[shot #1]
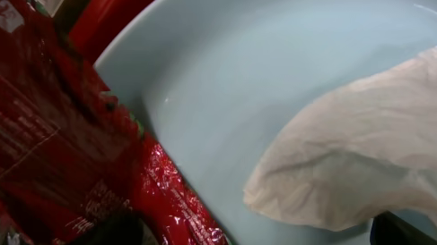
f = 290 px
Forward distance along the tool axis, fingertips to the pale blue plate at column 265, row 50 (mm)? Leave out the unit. 31
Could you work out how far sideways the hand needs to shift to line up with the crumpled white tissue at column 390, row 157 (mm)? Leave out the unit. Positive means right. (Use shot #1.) +47
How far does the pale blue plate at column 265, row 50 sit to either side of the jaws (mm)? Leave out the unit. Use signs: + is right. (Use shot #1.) +4
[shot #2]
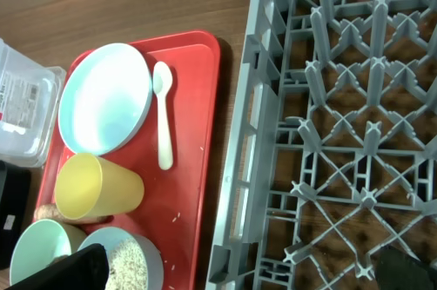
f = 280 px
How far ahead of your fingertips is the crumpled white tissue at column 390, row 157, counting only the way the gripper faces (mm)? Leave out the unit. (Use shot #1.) 14
